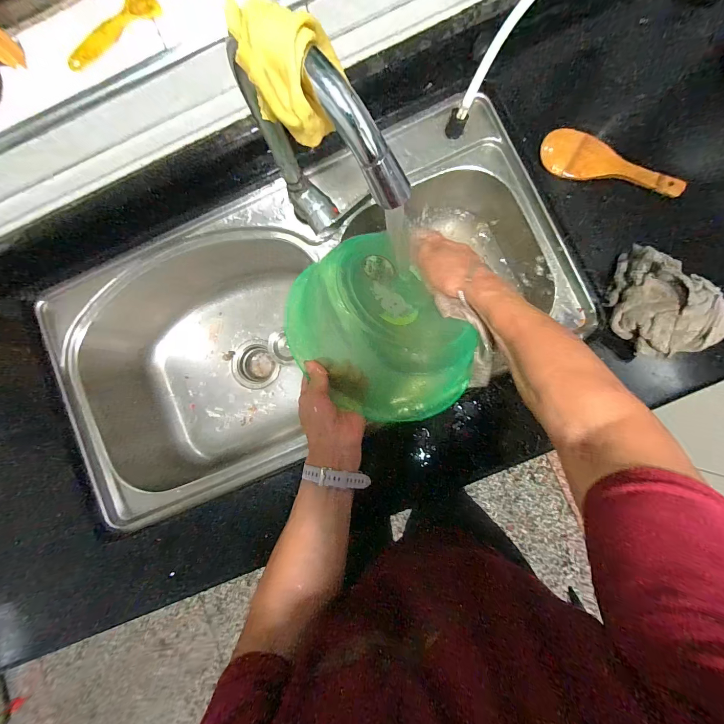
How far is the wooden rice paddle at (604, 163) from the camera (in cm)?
46.3
